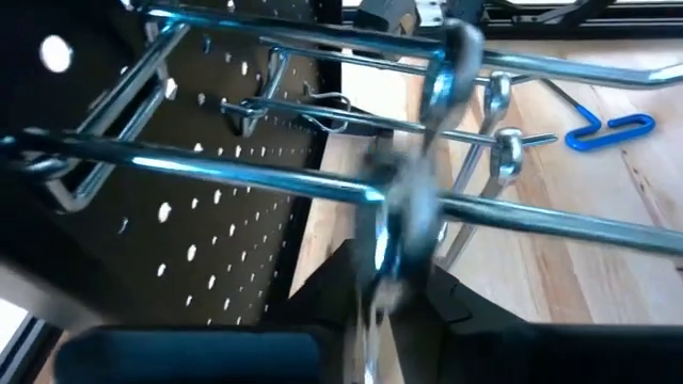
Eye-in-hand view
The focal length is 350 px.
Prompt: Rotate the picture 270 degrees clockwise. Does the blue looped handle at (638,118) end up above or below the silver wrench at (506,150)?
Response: above

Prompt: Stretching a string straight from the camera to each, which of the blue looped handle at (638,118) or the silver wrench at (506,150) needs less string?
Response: the silver wrench

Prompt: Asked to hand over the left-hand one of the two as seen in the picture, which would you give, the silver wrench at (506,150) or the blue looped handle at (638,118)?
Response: the silver wrench

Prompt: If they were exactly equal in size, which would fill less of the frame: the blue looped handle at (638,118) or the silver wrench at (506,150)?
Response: the blue looped handle

